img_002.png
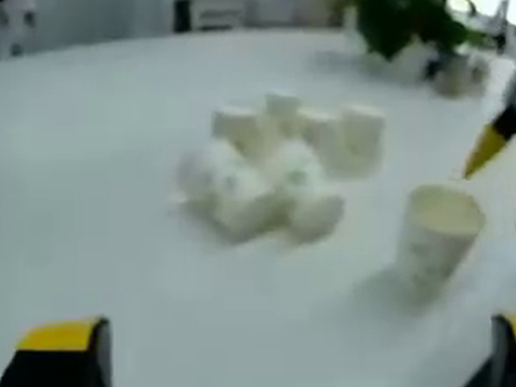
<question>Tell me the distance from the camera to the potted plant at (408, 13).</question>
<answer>Roughly 734 mm</answer>
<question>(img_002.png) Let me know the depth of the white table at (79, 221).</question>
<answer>Roughly 355 mm</answer>
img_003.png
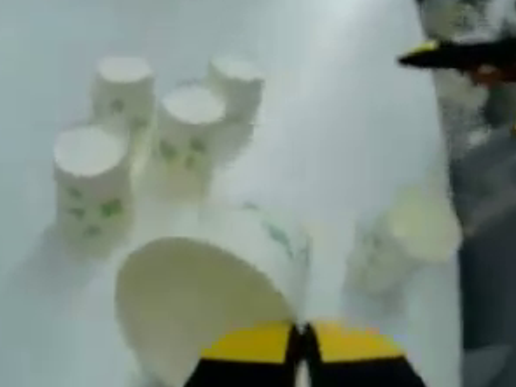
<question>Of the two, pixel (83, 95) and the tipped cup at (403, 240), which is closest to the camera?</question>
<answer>The tipped cup at (403, 240)</answer>
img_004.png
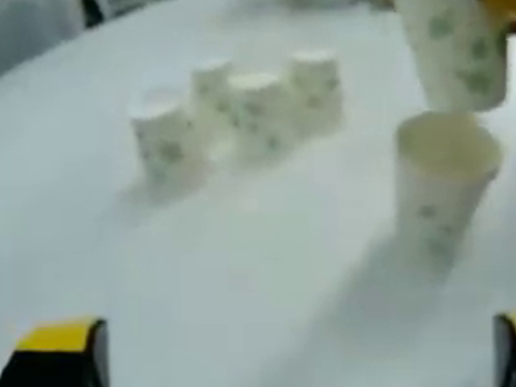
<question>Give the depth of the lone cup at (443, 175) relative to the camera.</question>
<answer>Roughly 192 mm</answer>
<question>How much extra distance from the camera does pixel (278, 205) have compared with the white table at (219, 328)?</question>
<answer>Roughly 79 mm</answer>
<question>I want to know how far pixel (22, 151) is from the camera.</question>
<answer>Roughly 470 mm</answer>
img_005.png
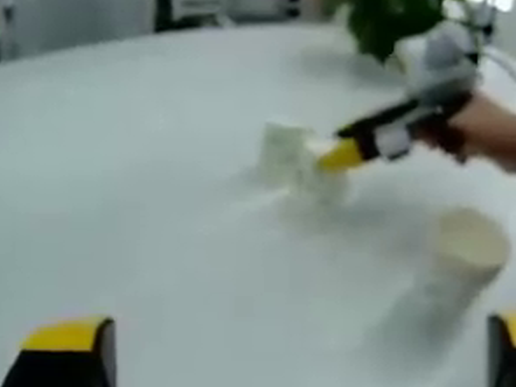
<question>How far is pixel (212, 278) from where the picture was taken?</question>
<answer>Roughly 352 mm</answer>
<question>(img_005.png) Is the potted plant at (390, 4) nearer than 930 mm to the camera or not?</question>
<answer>Yes</answer>
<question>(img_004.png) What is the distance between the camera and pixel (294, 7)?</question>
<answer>Roughly 804 mm</answer>
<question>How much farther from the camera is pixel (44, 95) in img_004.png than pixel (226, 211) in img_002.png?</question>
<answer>292 mm</answer>
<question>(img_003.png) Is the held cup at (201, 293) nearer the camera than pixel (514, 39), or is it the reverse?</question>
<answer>The held cup at (201, 293)</answer>
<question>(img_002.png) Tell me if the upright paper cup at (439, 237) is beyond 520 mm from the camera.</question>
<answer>No</answer>
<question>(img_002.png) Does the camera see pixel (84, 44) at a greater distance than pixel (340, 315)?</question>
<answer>Yes</answer>
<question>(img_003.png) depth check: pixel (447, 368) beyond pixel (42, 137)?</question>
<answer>No</answer>
